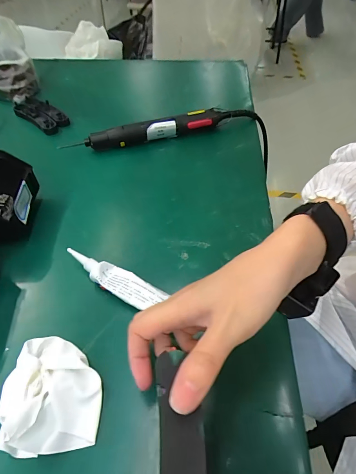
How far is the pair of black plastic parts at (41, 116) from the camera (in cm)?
57.8
